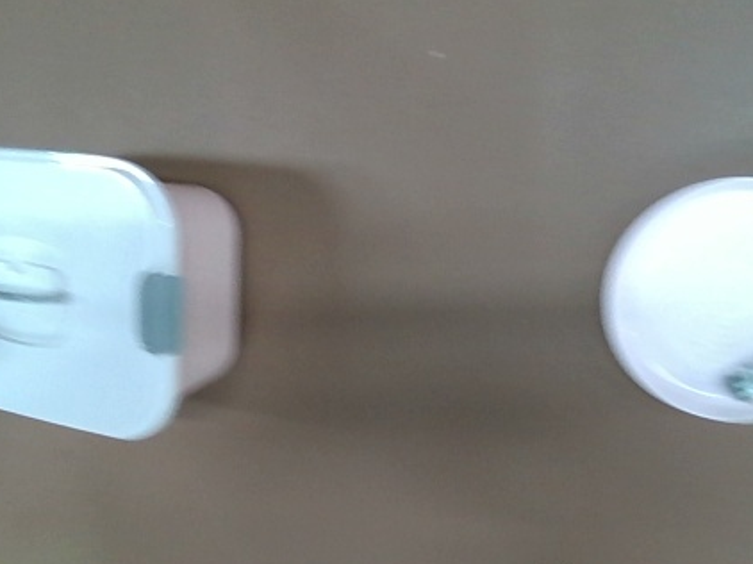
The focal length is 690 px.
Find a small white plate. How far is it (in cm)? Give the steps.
Position in the image: (734, 268)
Edges: (746, 177), (746, 422)
Apparent span = 422 − 177 = 245 px
Real span ≈ 18.4 cm
Depth = focal length × real span ÷ apparent span = 690 × 18.4 ÷ 245 = 51.8 cm
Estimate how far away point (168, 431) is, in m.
0.77
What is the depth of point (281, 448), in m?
0.72
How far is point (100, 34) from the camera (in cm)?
71.0
